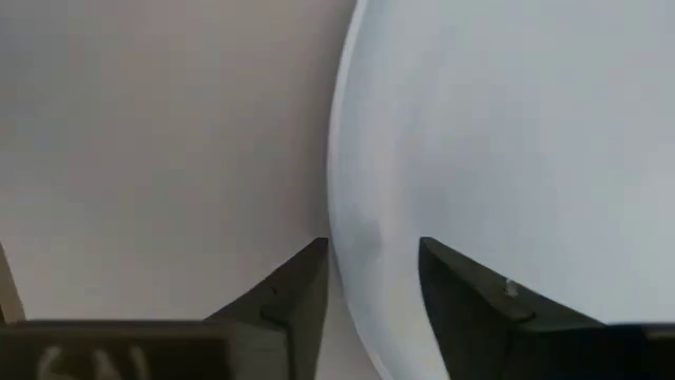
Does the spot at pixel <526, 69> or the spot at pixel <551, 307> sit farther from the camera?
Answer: The spot at pixel <526, 69>.
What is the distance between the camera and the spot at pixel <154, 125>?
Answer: 10.2 cm.
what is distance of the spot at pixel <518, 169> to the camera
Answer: 11.8 cm.
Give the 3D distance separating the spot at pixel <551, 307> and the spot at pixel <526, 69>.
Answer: 8.3 cm.
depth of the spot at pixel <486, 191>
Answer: 11.7 cm.
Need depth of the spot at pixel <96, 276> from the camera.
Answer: 10.6 cm.
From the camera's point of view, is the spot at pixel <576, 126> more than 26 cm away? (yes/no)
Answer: No.
